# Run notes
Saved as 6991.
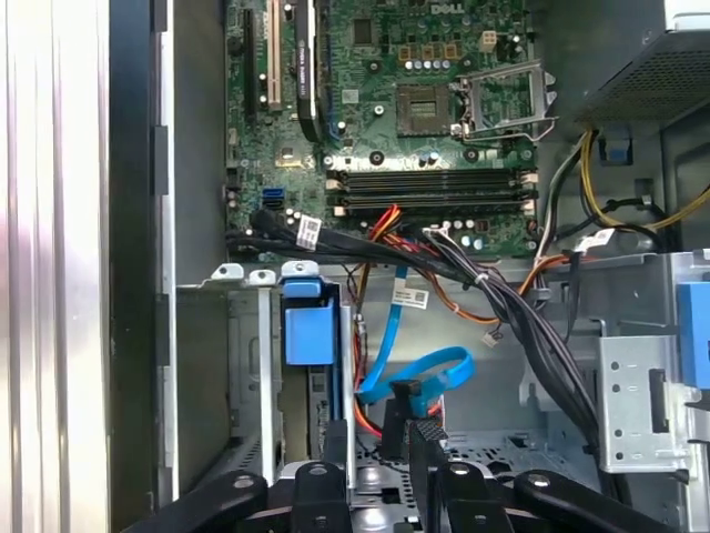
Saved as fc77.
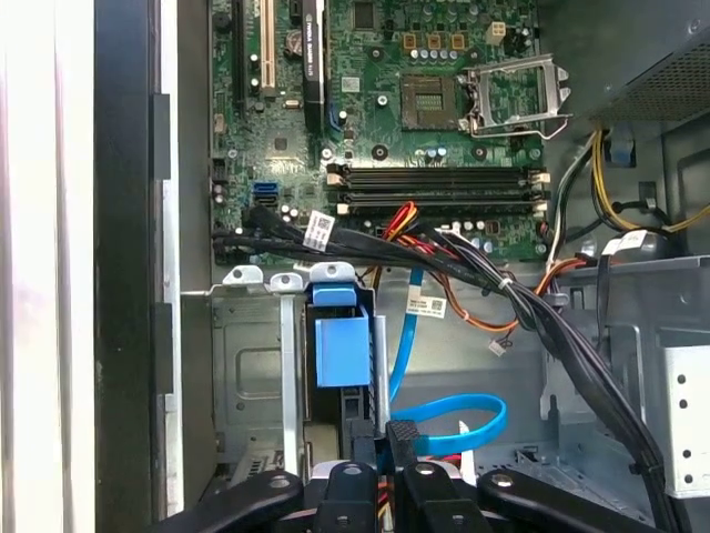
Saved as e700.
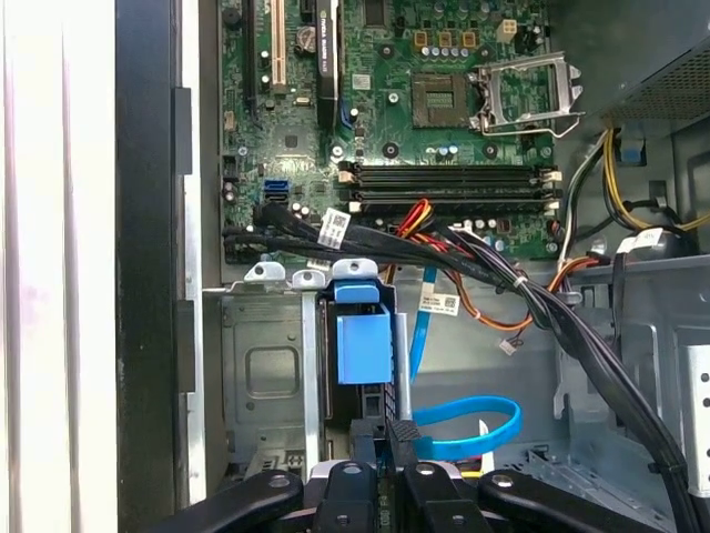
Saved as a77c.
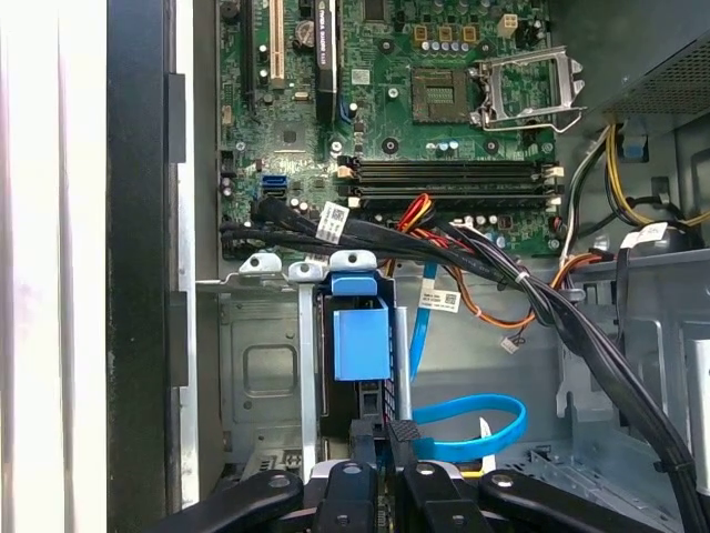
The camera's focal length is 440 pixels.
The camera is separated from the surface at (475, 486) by 11.0 centimetres.
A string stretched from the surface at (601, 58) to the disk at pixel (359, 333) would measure 25.8 centimetres.
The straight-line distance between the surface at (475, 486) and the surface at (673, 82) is 27.7 centimetres.
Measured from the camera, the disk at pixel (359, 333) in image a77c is 16.3 centimetres away.
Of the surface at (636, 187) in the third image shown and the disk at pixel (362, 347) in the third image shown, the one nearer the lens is the disk at pixel (362, 347) in the third image shown.
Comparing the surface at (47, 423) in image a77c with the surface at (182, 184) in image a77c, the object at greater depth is the surface at (47, 423) in image a77c.
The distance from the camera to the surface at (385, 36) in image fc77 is 32.5 centimetres.
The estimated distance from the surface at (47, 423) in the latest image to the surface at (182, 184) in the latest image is 25.1 centimetres.
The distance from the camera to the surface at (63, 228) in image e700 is 31.3 centimetres.
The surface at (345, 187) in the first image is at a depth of 33.8 centimetres.
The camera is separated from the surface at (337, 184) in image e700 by 31.3 centimetres.
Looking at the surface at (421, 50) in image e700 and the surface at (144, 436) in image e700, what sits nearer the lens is the surface at (144, 436) in image e700.
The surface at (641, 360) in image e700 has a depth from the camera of 25.0 centimetres.
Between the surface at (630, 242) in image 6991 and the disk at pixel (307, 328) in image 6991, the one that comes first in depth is the disk at pixel (307, 328) in image 6991.
